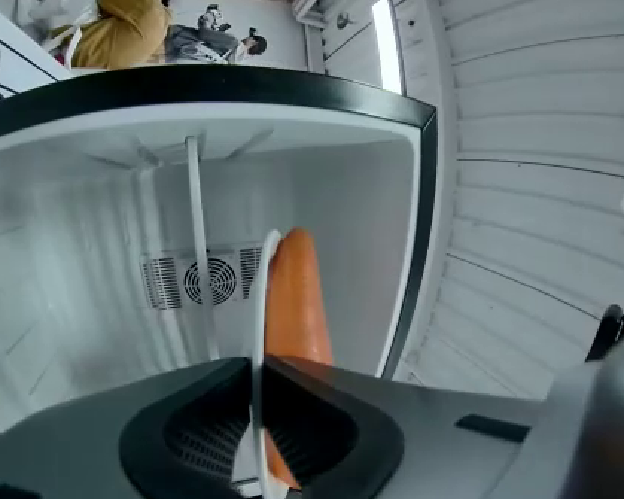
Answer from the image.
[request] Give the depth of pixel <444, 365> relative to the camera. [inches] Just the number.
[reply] 72.9
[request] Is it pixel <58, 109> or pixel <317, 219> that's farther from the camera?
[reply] pixel <317, 219>
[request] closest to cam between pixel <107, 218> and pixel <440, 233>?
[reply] pixel <107, 218>
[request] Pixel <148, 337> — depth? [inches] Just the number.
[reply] 11.2
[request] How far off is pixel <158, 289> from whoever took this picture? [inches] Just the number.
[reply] 10.9
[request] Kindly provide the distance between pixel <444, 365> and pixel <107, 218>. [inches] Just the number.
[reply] 96.3
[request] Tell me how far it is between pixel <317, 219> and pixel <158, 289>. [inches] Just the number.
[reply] 9.8
